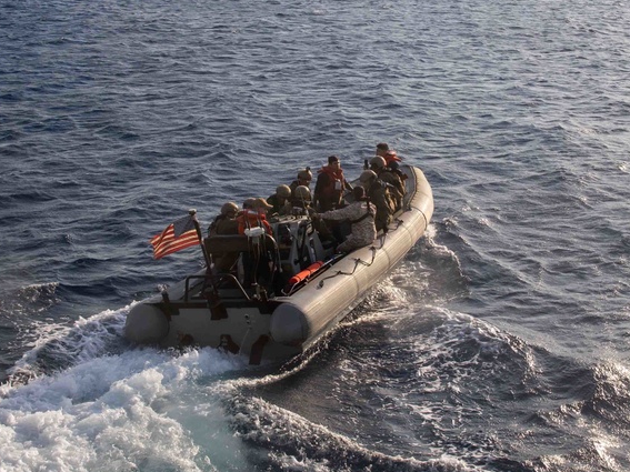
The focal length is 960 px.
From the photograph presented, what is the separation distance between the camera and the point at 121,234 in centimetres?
1674

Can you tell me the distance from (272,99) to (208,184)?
9378 mm

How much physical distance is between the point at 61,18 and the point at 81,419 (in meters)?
37.1

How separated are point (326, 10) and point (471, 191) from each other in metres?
35.5

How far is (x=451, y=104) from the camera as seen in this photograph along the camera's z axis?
28.3 m

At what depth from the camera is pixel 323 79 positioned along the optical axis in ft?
105

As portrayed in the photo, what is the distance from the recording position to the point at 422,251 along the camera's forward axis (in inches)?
634

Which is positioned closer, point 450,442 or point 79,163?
point 450,442

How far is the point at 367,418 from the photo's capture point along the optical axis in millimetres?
10486

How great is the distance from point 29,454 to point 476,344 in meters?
5.84

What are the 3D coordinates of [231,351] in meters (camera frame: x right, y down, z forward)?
(-1.02, 1.41, 11.58)

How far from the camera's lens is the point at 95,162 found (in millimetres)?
21074

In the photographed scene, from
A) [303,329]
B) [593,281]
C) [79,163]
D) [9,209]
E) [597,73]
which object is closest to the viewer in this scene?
[303,329]

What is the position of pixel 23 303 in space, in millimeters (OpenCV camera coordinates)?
(-4132, 962, 13502)

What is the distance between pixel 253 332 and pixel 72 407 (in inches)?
95.7

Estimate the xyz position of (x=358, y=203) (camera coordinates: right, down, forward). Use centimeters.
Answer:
(62, -46, 1377)

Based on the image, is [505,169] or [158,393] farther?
[505,169]

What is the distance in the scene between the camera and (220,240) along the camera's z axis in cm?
1201

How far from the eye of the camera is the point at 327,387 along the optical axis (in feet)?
37.0

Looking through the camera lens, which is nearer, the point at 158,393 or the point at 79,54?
the point at 158,393

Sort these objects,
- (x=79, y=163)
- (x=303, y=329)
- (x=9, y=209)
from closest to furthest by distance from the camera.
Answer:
(x=303, y=329), (x=9, y=209), (x=79, y=163)

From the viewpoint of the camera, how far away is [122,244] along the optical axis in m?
16.2

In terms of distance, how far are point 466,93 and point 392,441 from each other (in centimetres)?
2126
